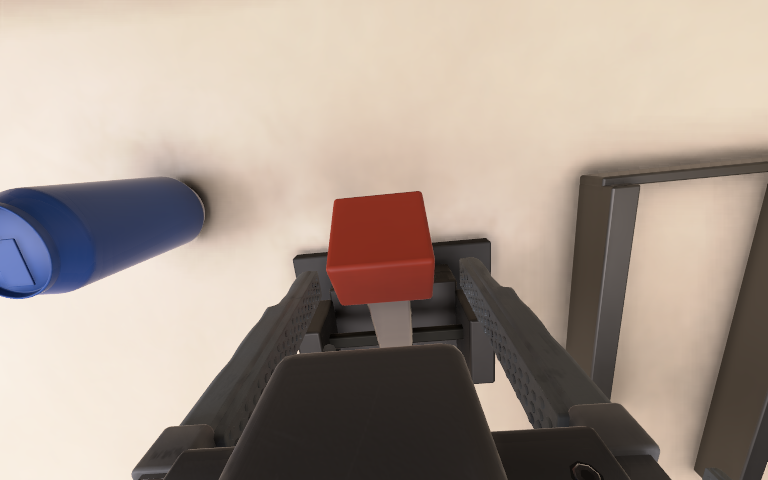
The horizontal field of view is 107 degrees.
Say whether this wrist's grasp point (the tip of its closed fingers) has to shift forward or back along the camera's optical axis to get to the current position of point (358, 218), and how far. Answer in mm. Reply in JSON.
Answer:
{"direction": "back", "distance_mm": 48}

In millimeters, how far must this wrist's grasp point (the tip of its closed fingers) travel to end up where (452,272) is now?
98

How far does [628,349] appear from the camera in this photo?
28.0cm

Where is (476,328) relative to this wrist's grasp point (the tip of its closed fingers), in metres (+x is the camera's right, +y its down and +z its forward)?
(0.053, 0.032, 0.008)

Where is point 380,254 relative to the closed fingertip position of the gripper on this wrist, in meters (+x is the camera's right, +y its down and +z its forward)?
(-0.004, -0.017, -0.062)

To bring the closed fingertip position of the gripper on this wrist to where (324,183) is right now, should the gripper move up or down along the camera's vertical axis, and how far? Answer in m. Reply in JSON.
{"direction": "up", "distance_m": 0.069}

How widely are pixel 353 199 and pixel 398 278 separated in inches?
1.65

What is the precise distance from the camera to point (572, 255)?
0.836 ft

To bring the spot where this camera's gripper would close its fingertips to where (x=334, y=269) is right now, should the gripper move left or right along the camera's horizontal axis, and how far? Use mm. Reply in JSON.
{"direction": "left", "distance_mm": 21}

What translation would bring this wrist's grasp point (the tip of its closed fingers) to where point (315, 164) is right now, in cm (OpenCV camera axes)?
(-6.0, -8.4, 7.1)

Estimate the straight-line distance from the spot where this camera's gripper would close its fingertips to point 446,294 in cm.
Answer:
6.8

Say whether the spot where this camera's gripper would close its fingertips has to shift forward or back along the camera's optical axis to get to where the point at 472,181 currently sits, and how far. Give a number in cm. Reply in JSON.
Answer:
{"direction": "forward", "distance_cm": 7.2}

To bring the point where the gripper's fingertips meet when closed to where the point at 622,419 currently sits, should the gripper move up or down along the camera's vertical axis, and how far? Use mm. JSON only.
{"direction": "down", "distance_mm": 18}

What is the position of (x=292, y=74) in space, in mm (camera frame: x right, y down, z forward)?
(-70, -127, 220)

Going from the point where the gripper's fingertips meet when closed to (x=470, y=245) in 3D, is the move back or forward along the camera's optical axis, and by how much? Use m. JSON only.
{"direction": "forward", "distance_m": 0.073}

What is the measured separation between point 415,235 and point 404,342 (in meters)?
0.097

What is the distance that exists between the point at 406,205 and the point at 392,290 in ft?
0.118

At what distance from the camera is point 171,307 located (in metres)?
0.278

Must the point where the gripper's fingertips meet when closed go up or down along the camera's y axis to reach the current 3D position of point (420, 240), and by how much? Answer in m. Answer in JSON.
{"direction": "up", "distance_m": 0.022}

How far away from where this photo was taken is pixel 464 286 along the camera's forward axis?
0.153 metres
